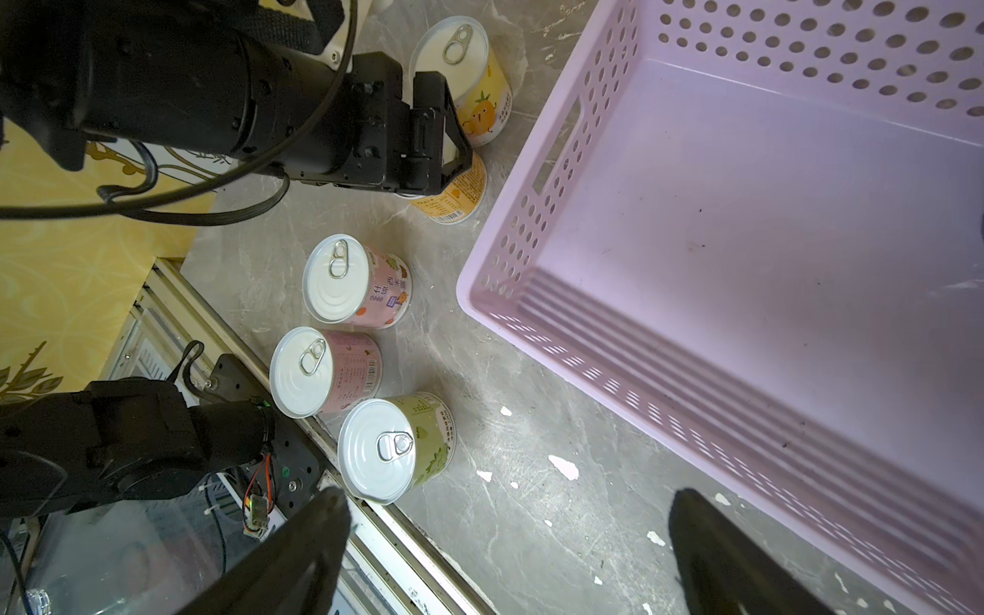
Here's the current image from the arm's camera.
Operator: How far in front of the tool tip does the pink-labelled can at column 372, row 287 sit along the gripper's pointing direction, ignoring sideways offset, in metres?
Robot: approximately 0.210 m
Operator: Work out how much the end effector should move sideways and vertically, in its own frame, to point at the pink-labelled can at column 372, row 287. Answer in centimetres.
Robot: left by 11.3 cm, then down by 2.9 cm
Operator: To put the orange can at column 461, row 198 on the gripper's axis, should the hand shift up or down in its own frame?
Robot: up
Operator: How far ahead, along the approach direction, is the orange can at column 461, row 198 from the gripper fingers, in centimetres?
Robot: approximately 25.6 cm
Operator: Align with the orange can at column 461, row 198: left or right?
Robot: left
